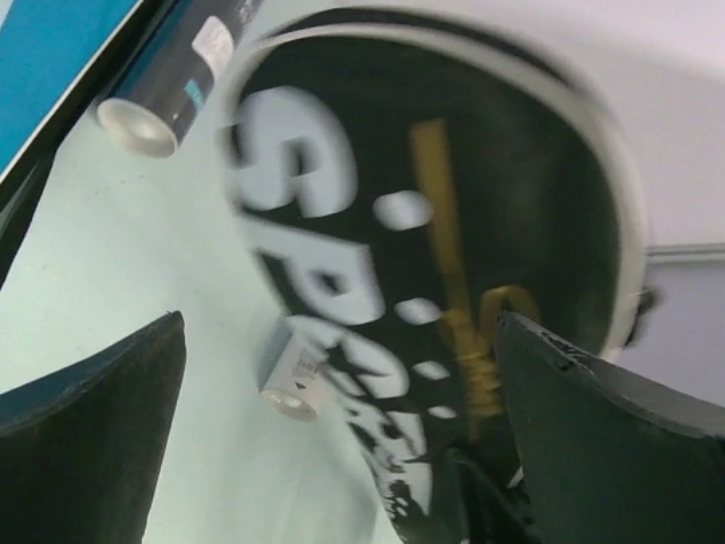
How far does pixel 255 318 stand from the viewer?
0.559m

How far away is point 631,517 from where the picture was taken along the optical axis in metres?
0.081

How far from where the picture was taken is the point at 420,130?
0.729 feet

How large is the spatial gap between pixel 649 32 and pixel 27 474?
762 mm

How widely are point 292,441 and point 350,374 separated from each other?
0.834ft

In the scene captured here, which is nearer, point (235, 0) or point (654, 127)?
point (235, 0)

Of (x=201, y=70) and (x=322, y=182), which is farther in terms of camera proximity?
(x=201, y=70)

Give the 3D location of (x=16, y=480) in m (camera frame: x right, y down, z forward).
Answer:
(-0.048, 0.029, 0.071)

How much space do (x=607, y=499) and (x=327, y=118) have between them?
0.195 m

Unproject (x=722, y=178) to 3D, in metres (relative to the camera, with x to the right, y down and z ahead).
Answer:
(0.552, -0.143, 0.808)

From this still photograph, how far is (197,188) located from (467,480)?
355 mm

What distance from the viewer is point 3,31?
32.7 centimetres

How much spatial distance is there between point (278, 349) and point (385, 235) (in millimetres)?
352

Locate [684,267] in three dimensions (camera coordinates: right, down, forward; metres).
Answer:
(0.602, -0.009, 0.991)

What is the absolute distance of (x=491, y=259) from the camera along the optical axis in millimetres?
252

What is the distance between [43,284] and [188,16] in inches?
9.72

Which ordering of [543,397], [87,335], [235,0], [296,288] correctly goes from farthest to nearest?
[235,0] → [87,335] → [296,288] → [543,397]

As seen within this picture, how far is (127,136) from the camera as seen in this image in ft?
1.377

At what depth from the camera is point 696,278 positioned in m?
0.969

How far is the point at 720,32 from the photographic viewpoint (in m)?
0.616

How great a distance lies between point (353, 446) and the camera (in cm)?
71.2

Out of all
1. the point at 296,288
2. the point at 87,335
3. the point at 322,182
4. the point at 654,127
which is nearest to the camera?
the point at 322,182

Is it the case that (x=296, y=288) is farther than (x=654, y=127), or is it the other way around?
(x=654, y=127)
